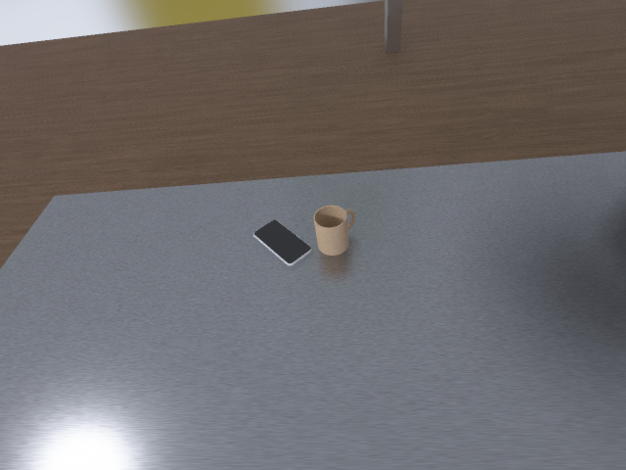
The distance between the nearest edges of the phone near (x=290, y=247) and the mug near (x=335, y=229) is 1.6 centimeters.
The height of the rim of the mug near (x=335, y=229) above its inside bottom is 9.0 centimeters.
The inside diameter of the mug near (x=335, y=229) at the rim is 7.3 centimeters.
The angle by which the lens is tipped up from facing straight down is 45°.
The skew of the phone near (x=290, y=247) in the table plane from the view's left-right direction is 49°.
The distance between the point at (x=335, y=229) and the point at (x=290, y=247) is 14.3 centimeters.
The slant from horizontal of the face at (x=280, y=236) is 0°.
